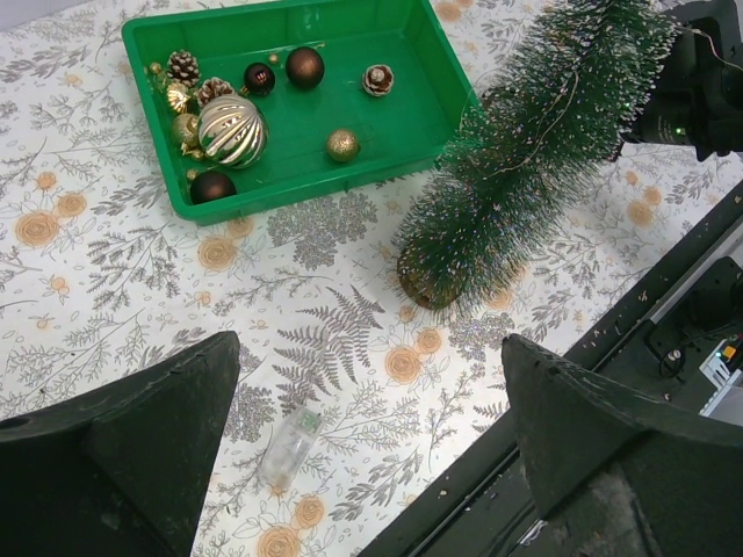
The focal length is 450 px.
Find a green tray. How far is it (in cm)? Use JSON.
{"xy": [403, 128], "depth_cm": 58.7}
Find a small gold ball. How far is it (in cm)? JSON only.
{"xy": [341, 145], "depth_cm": 52.4}
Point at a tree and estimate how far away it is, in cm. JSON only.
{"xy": [527, 151], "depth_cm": 29.7}
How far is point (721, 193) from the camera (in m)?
0.669
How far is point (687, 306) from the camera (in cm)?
58.1
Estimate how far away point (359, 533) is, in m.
0.441
